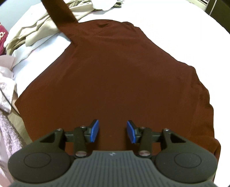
In camera coordinates, the spot at (182, 103) has a depth of 19.5 cm.
The distance between the lens and the spot at (144, 146) is 6.7 cm.
Seen from the camera, the spot at (118, 155) lies at a depth of 5.7 cm.
The nearer to the camera, of the spot at (134, 178) and the spot at (201, 139), is the spot at (134, 178).
The spot at (203, 118) has a depth from the camera of 17.5 cm.
The scene depth at the spot at (142, 105) is 19.6 cm.
